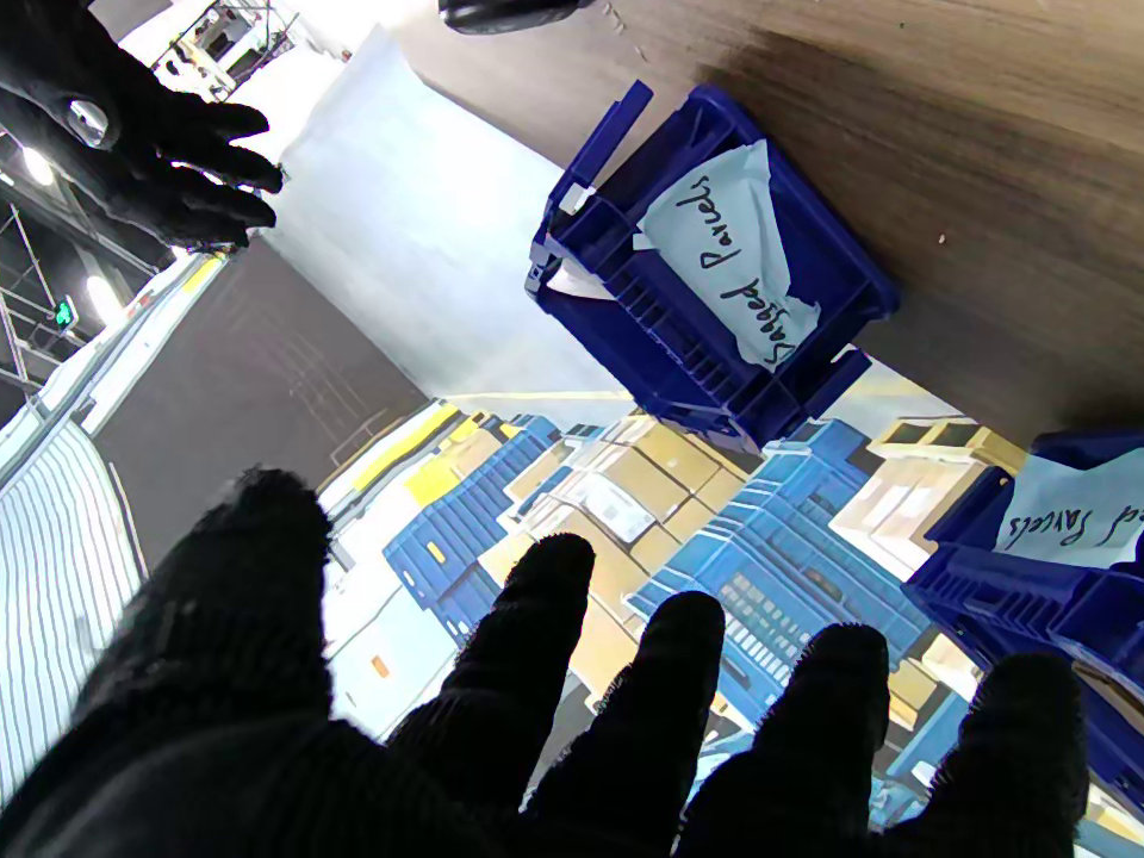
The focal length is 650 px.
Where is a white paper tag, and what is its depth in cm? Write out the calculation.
Pixel: (709, 230)
Edges: (682, 177), (818, 315)
Span in pixels = √((818 − 682)² + (315 − 177)²) = 194 px
True span ≈ 11.8 cm
Distance from the camera = focal length × true span ÷ span in pixels = 650 × 11.8 ÷ 194 = 39.5 cm
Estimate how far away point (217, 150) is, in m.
0.327
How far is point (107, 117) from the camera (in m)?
0.267
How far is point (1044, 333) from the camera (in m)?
0.355
